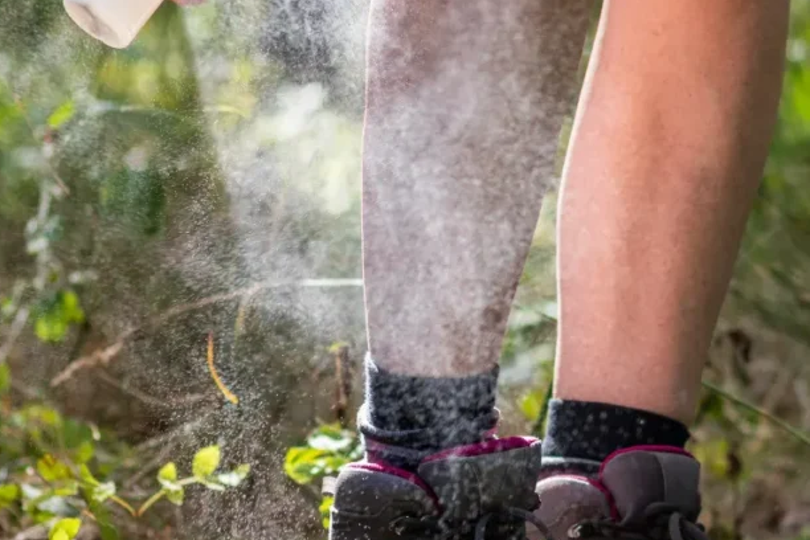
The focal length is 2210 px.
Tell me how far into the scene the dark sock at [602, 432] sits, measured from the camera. 49.9 in
